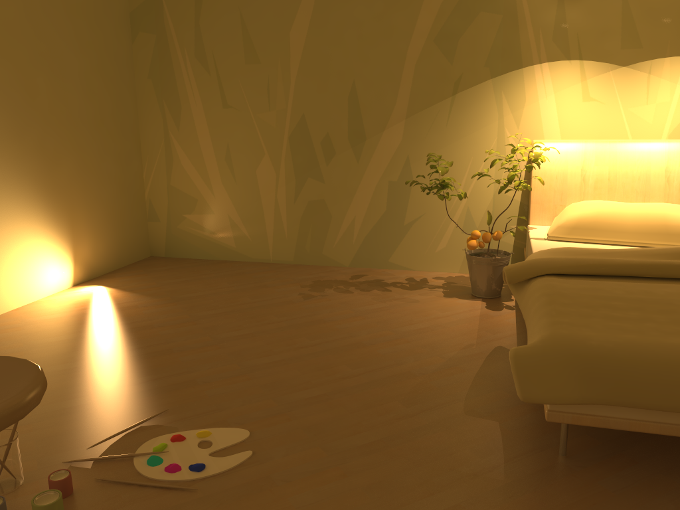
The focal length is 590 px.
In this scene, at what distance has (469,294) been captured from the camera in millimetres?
3531

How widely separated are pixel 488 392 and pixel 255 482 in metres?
0.99

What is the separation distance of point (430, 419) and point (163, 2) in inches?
139

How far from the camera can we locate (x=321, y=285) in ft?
12.3

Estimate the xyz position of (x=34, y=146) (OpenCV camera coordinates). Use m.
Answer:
(-1.79, -0.64, 3.45)

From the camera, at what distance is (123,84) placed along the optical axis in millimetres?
4222

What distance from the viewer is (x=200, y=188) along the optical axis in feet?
14.4

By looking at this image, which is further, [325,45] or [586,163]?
[325,45]

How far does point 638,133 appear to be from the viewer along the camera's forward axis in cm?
354

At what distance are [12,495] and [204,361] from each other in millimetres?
998

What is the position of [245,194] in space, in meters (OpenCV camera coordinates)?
(-0.69, -0.44, 4.32)

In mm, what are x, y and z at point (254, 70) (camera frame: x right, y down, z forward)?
(-593, -1285, 4090)

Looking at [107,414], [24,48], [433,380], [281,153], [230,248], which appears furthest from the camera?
[230,248]

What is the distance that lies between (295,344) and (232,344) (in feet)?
0.99

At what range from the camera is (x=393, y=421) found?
2.06 meters

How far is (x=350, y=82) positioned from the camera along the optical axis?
3.94 meters

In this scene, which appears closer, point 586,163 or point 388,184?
point 586,163

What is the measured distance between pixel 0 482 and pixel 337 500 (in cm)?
95

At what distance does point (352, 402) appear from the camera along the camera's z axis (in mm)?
2205

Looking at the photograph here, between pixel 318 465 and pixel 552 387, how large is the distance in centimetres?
73

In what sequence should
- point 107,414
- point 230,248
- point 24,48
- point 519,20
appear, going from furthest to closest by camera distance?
point 230,248
point 519,20
point 24,48
point 107,414

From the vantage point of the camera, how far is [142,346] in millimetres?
2781

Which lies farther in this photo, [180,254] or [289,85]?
[180,254]
